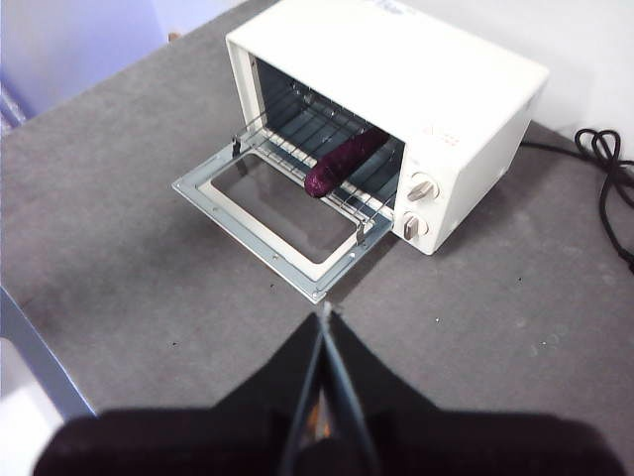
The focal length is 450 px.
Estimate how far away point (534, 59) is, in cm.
69.6
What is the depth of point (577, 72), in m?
0.66
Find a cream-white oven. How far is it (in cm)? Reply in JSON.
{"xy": [436, 69], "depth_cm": 53.4}
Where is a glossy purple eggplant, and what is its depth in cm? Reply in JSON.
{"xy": [342, 162], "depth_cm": 58.0}
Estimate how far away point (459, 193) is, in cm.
52.0
